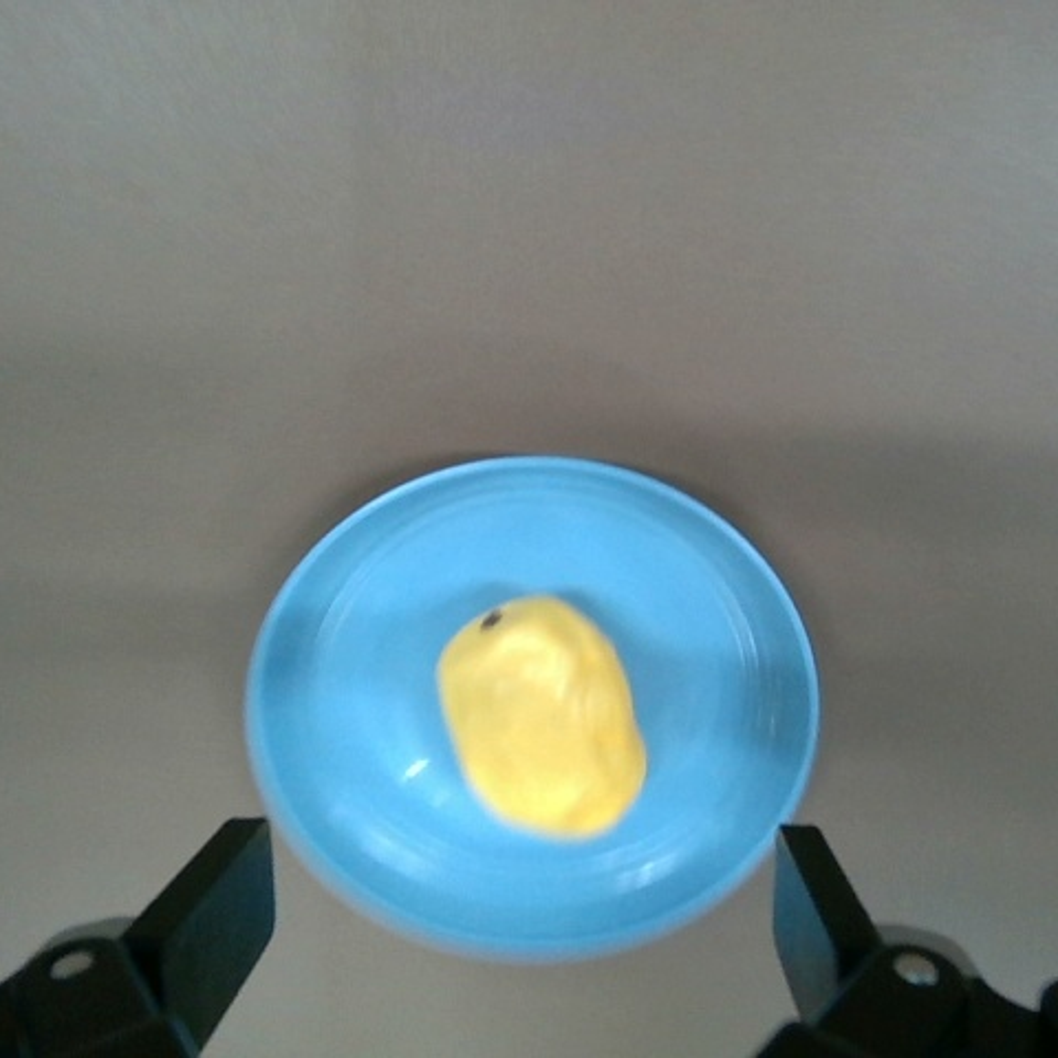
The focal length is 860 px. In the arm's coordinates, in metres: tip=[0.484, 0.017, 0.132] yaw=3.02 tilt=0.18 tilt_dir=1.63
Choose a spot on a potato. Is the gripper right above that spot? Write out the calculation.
Potato: at (538, 713)
Going straight down, the gripper lands at: (537, 630)
Gap right in the image ≈ 0.000 m
Gap up in the image ≈ -0.024 m
Image right, in the arm's axes = (cos(yaw), sin(yaw)) = (cos(3.02), sin(3.02)) = (-0.993, 0.121)
Image up, in the arm's axes = (-sin(yaw), cos(yaw)) = (-0.121, -0.993)
Move = gap right × image right + gap up × image up = 0.000 × (-0.993, 0.121) + (-0.024) × (-0.121, -0.993) = (0.003, 0.024) m
New position = tip + move = (0.484, 0.017) + (0.003, 0.024) = (0.487, 0.041) m
Distance to move = √(0.003² + 0.024²) = 0.024 m
Lined up (within 0.02 m)? 0.024 ≥ 0.02, so no
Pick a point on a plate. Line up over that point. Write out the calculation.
Plate: at (340, 662)
Going straight down, the gripper lands at: (537, 630)
Gap right in the image ≈ -0.070 m
Gap up in the image ≈ -0.026 m
Image right, in the arm's axes = (cos(yaw), sin(yaw)) = (cos(3.02), sin(3.02)) = (-0.993, 0.121)
Image up, in the arm's axes = (-sin(yaw), cos(yaw)) = (-0.121, -0.993)
Move = gap right × image right + gap up × image up = -0.070 × (-0.993, 0.121) + (-0.026) × (-0.121, -0.993) = (0.073, 0.017) m
New position = tip + move = (0.484, 0.017) + (0.073, 0.017) = (0.557, 0.034) m
Distance to move = √(0.073² + 0.017²) = 0.075 m
Lined up before the move (within 0.02 m)? 0.075 ≥ 0.02, so no
